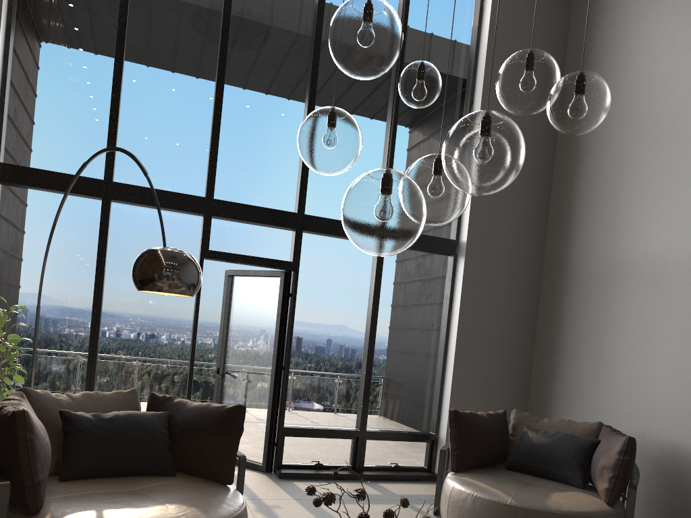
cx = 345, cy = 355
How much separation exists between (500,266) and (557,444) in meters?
2.20

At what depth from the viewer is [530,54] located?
2.00 m

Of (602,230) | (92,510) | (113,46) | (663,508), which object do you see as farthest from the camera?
(602,230)

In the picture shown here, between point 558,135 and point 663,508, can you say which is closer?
point 663,508

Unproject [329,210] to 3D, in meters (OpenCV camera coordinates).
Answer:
(-0.16, -1.43, 5.82)

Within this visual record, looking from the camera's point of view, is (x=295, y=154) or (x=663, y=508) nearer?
(x=663, y=508)

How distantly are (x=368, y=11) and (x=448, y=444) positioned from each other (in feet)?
12.2

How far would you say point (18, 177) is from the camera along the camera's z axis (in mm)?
4839

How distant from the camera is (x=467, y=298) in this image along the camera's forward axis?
6075mm

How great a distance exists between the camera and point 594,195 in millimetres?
5700

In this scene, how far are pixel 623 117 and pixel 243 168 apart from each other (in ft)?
11.6

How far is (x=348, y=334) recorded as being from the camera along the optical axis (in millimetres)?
5961

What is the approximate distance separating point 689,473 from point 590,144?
10.7ft

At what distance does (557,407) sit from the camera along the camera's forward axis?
595 centimetres

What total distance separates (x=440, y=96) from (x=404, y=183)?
518 cm

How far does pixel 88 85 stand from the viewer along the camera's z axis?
16.6 ft

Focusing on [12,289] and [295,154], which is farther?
[295,154]

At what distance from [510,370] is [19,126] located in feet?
16.8

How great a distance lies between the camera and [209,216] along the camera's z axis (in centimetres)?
535

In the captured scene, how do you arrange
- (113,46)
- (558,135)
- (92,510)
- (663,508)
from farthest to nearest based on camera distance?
(558,135) → (113,46) → (663,508) → (92,510)

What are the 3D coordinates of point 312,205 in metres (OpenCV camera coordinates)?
(-0.32, -1.46, 5.77)

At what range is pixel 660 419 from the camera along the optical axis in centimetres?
477

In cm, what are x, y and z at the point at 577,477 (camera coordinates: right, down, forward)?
(177, 93, 452)
